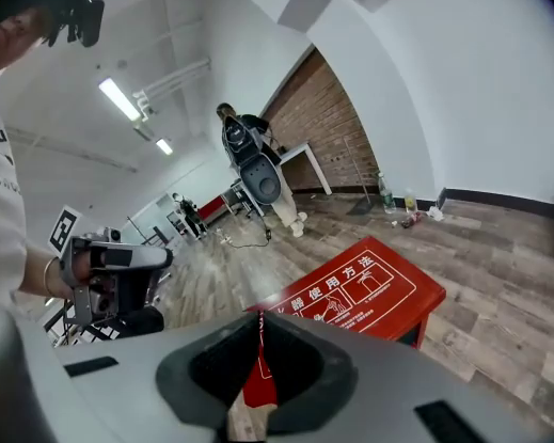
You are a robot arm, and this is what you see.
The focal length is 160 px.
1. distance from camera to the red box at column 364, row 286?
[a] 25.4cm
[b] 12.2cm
[a]
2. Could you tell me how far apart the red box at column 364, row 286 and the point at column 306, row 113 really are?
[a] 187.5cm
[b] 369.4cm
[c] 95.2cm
[a]
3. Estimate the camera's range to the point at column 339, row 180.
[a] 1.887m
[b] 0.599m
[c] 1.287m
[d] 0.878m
[a]
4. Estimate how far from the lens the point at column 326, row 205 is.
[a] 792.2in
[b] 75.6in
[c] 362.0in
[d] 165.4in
[b]
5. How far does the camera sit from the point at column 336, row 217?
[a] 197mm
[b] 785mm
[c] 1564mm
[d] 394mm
[c]
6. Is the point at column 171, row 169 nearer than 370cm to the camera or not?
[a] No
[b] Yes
[a]
